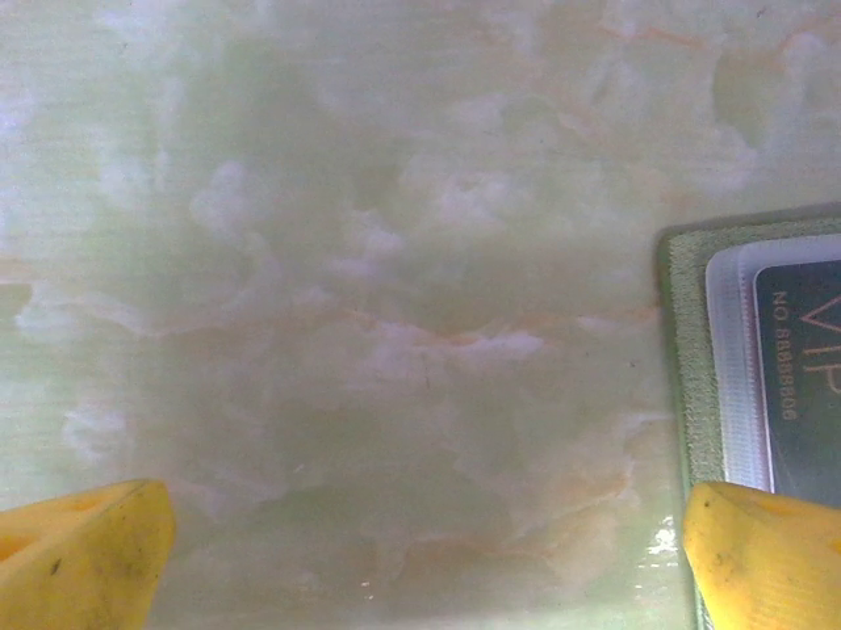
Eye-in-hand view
- Is it a move to the right to line the TCP up with the black card? Reply YES or NO.
- YES
- As seen by the hand camera, should the hand move up or down to line up on the black card?
- up
- How far does the hand need to go straight ahead to be even with the black card?
- approx. 0.022 m
